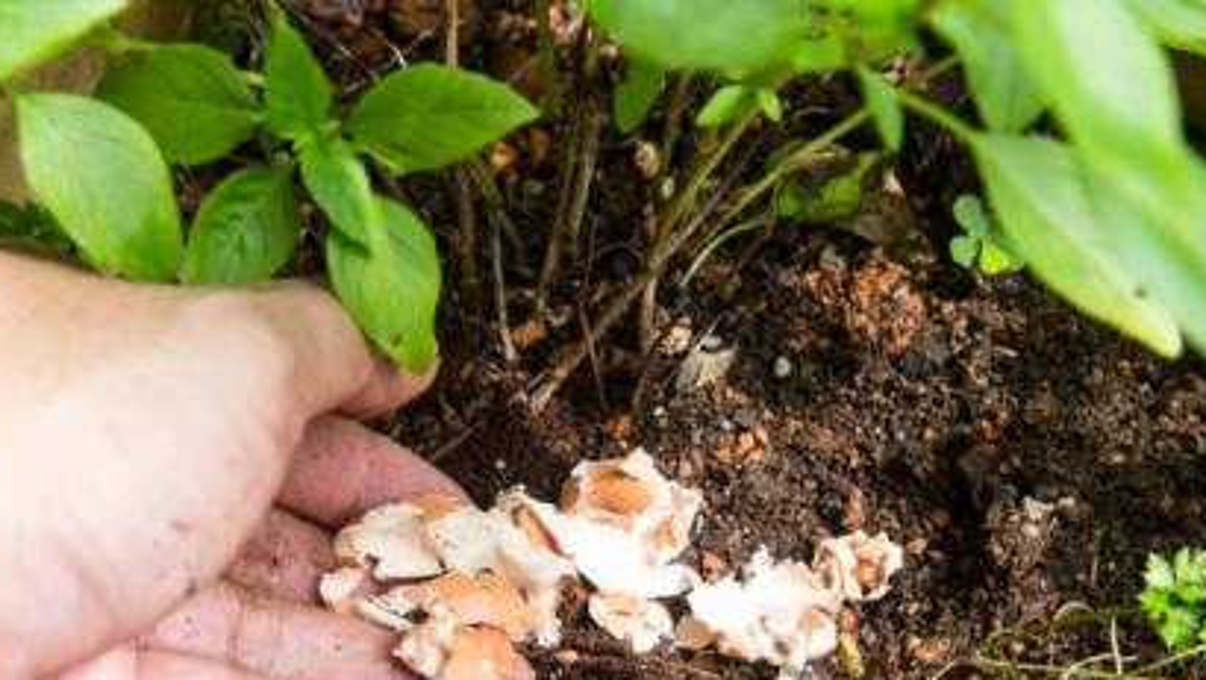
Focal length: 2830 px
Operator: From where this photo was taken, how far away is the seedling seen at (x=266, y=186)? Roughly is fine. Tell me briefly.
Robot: The seedling seen at (x=266, y=186) appears at a camera distance of 16 in.
